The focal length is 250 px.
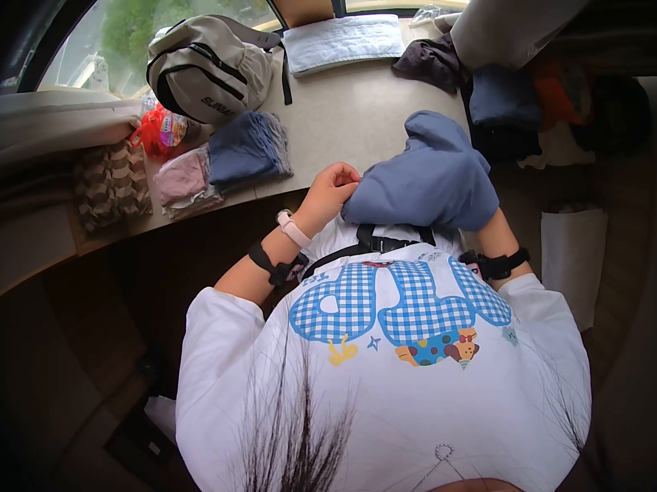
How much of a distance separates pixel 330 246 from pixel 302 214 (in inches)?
3.19

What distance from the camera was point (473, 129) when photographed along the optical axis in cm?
64.0

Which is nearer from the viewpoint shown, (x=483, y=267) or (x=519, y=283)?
(x=519, y=283)

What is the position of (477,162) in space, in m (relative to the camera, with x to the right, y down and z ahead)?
(0.191, -0.109, 0.273)

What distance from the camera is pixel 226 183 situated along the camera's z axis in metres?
0.767

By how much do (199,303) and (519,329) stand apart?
1.211 feet

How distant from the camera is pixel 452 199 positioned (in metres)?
0.302

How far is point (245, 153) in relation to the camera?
0.707 metres

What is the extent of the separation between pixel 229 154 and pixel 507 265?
0.785 m

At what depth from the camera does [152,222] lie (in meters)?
0.930

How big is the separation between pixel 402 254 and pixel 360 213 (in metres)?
0.086

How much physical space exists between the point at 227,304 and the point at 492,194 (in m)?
0.373

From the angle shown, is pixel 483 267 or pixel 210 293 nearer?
pixel 210 293

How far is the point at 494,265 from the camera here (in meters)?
0.320

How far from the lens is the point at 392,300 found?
0.689ft

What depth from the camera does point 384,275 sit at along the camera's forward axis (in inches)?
9.30

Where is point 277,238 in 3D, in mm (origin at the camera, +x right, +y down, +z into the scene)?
(-68, -10, 333)

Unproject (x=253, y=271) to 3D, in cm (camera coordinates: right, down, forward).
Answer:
(-10.3, 3.4, 33.4)

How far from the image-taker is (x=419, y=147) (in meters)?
0.357

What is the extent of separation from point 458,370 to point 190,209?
3.052 feet
